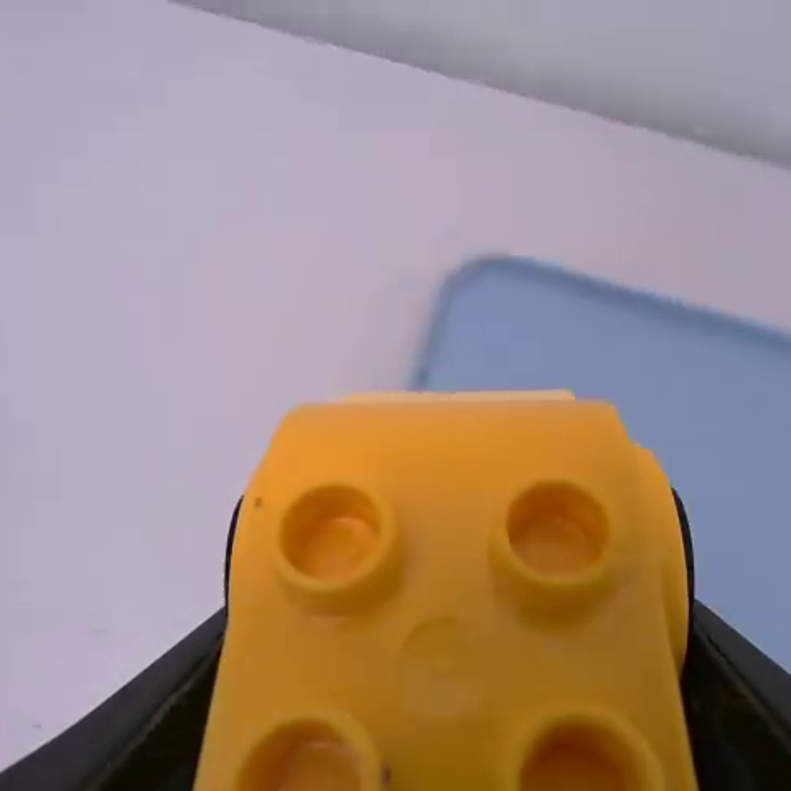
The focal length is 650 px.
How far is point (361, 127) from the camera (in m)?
0.361
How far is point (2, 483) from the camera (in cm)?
24.4
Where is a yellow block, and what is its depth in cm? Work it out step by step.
Position in the image: (458, 584)
Edges: (229, 592), (686, 592)
Apparent size = 686 - 229 = 457 px
Real size ≈ 5.0 cm
Depth = focal length × real size / apparent size = 650 × 5.0 / 457 = 7.1 cm
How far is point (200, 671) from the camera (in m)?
0.067
